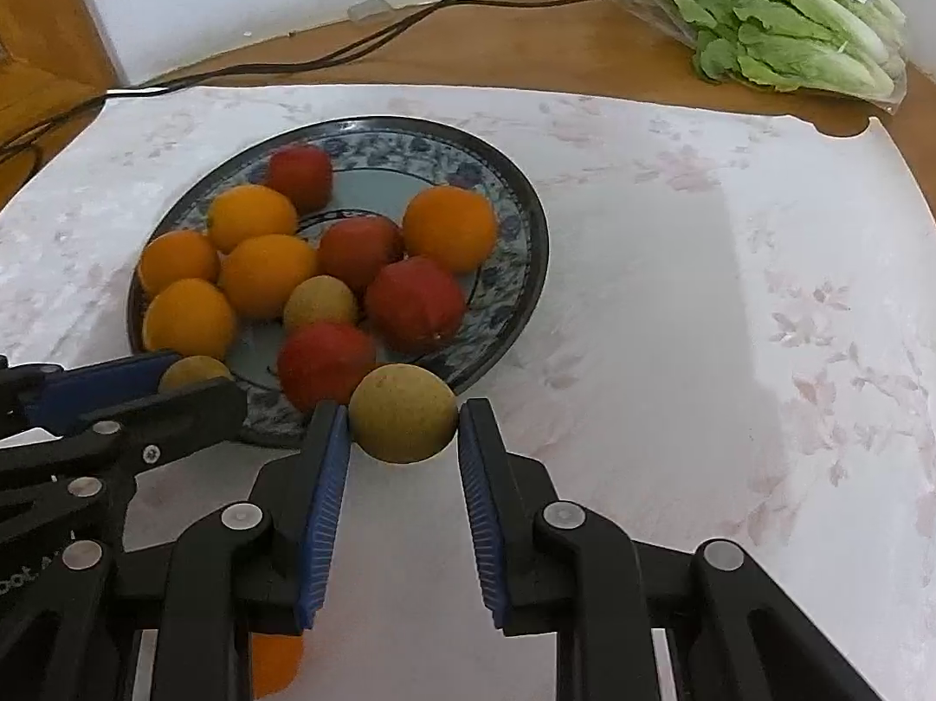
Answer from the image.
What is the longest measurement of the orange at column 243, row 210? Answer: 36 mm.
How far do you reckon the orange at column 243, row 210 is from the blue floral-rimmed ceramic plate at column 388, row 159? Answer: 83 mm.
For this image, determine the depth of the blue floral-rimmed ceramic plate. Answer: 257 mm.
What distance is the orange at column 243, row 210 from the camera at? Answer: 204 mm.
